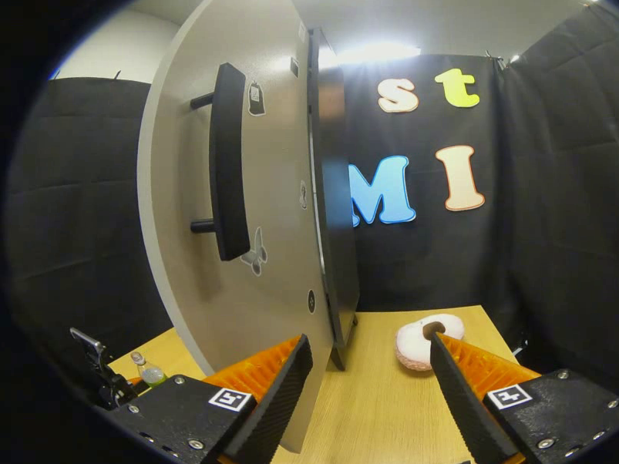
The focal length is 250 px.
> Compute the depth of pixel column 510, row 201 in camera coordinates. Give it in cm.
The camera is 67.0 centimetres from pixel column 510, row 201.
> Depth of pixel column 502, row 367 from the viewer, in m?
Roughly 0.071 metres.
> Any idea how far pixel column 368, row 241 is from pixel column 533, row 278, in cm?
Close to 64.5 centimetres.
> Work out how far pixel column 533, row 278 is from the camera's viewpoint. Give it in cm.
The camera is 55.0 centimetres from pixel column 533, row 278.
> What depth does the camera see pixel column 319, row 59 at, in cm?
Roughly 38.2 centimetres.
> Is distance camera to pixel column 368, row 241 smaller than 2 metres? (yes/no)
yes
